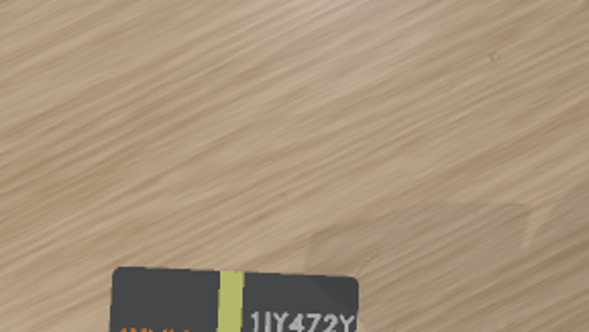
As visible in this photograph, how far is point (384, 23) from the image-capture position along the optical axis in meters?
0.217

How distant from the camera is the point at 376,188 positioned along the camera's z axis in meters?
0.208

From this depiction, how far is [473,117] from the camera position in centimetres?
21.5

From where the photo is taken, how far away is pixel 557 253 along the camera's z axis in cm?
21.0

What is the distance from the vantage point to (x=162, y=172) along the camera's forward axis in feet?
0.669

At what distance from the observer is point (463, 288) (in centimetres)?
20.6
